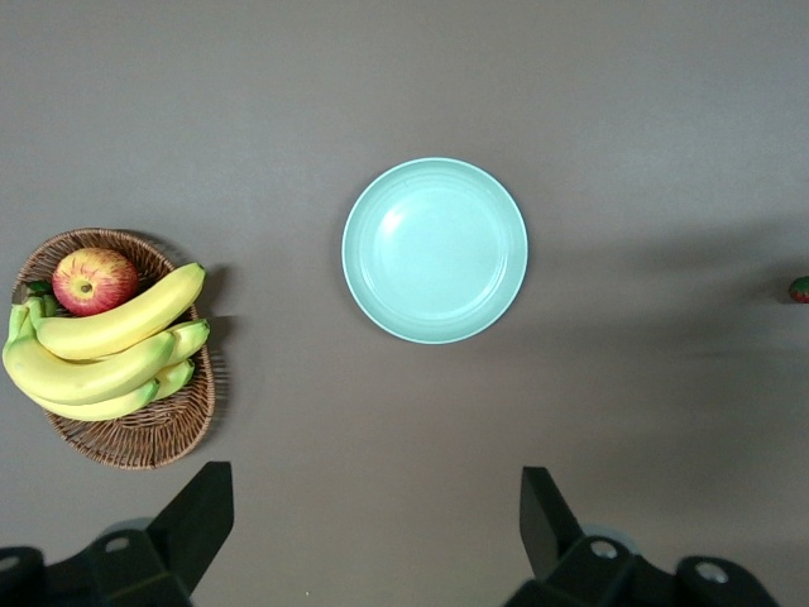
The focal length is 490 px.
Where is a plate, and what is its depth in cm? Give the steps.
Pixel: (434, 237)
Edges: (434, 158), (434, 343)
Size in pixels = 343 - 158 = 185 px
True size: about 19.8 cm
Distance = focal length * true size / size in pixels = 490 * 19.8 / 185 = 52.4 cm
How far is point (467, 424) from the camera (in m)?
0.585
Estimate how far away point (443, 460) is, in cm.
59.5
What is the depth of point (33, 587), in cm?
9.5
